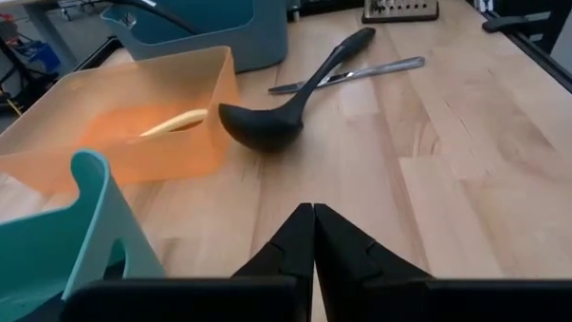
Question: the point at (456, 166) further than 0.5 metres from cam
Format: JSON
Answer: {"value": false}

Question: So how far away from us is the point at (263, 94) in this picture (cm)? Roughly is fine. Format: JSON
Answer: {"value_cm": 45}

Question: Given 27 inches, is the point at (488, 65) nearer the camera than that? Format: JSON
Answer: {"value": true}

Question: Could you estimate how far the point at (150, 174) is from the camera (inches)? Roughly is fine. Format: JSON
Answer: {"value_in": 14}

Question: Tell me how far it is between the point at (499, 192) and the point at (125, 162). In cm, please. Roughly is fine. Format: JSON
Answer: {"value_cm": 36}

